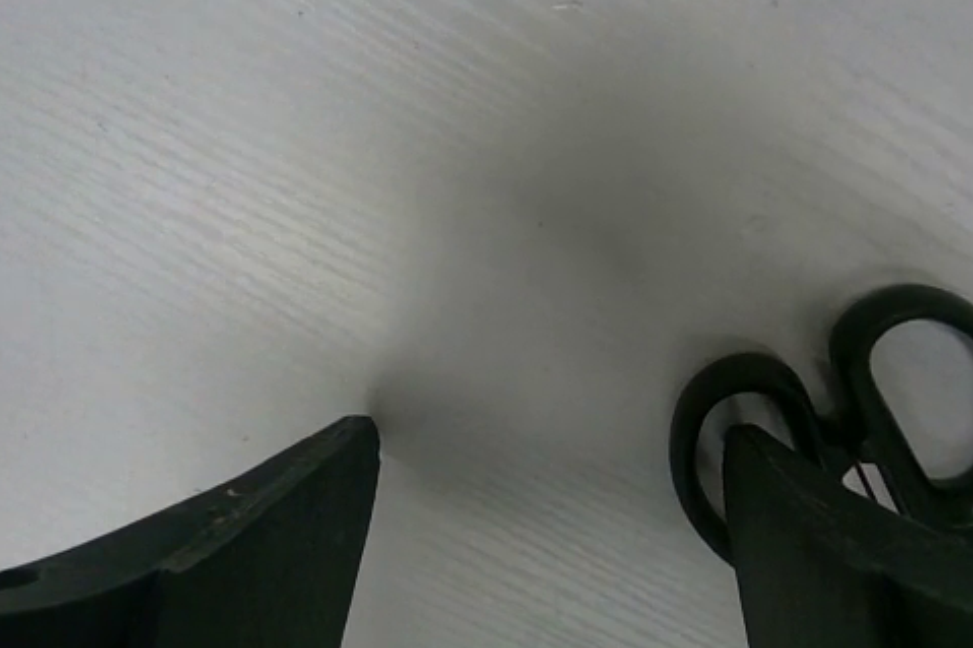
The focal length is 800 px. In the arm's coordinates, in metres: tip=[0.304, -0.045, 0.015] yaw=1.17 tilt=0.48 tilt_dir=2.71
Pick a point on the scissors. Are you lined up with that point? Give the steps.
Scissors: at (969, 506)
Where the gripper would land: (545, 430)
Error right in the image: about 0.080 m
Error up in the image: about -0.012 m
Image right, in the arm's axes = (cos(yaw), sin(yaw)) = (cos(1.17), sin(1.17)) = (0.390, 0.921)
Image up, in the arm's axes = (-sin(yaw), cos(yaw)) = (-0.921, 0.390)
Move = error right * image right + error up * image up = 0.080 * (0.390, 0.921) + (-0.012) * (-0.921, 0.390) = (0.042, 0.069) m
Goal = tip + move = (0.304, -0.045) + (0.042, 0.069) = (0.346, 0.024) m
Length of the move = sqrt(0.042^2 + 0.069^2) = 0.081 m
Lined up (within 0.02 m)? 0.081 >= 0.02, so no
